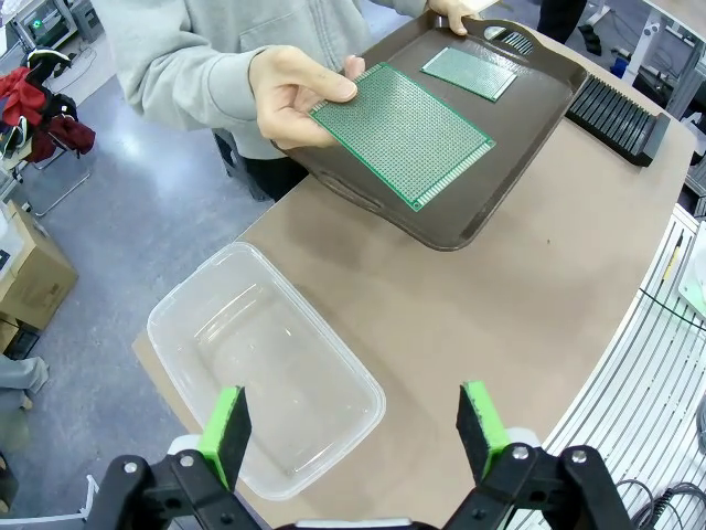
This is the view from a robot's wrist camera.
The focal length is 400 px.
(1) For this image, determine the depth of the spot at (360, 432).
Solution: around 1.4 ft
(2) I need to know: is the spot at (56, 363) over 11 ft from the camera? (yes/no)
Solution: no
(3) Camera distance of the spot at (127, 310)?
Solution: around 5.3 ft
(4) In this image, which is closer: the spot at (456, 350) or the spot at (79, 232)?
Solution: the spot at (456, 350)
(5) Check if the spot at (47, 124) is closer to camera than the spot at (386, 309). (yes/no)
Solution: no
